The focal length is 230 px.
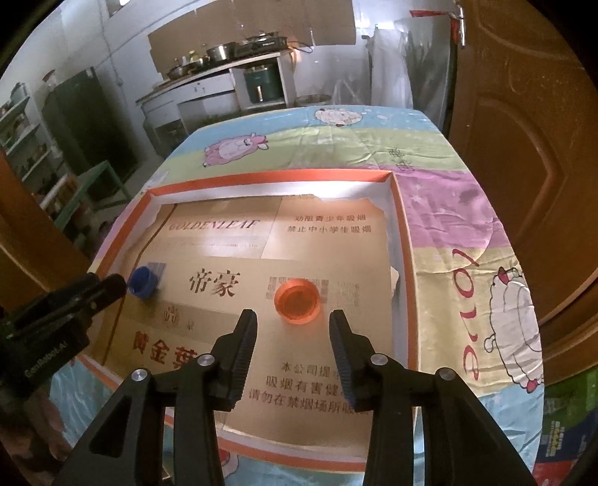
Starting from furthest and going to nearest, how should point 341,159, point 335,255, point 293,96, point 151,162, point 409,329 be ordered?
1. point 151,162
2. point 293,96
3. point 341,159
4. point 335,255
5. point 409,329

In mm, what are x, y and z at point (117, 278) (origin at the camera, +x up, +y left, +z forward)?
(-17, 134, 136)

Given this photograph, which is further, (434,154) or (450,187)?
(434,154)

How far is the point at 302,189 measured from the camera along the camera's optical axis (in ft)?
0.738

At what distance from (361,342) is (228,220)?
18.4 cm

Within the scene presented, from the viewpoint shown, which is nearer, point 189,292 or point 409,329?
point 409,329

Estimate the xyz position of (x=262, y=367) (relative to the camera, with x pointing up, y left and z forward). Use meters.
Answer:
(-0.075, 0.021, 0.141)

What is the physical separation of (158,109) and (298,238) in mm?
1917

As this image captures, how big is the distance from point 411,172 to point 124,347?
0.363m

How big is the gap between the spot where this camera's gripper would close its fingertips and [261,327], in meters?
0.039

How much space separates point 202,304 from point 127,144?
2.898m

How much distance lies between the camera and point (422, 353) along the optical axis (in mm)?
128

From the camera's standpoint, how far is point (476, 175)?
0.562m

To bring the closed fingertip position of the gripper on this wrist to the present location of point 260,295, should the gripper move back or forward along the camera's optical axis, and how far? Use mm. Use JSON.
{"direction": "forward", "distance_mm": 40}

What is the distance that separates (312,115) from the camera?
1.256 feet

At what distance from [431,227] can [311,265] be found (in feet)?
0.395

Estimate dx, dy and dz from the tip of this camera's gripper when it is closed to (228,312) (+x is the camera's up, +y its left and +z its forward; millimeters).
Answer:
(-6, 51, 36)

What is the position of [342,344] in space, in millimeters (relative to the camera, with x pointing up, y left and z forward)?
(-37, -20, 89)

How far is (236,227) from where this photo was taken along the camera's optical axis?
0.723 feet

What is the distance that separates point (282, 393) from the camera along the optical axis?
13.0 centimetres

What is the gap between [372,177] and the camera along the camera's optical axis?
7.79 inches

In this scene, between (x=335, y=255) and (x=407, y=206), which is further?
(x=407, y=206)

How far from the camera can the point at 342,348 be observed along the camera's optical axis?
89 millimetres

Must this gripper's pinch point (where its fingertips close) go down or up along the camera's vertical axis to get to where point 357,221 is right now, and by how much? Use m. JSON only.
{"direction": "up", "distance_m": 0.067}

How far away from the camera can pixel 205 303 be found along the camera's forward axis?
173mm

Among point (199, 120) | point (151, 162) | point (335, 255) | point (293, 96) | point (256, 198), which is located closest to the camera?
point (335, 255)

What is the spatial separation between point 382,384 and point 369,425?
0.256 ft
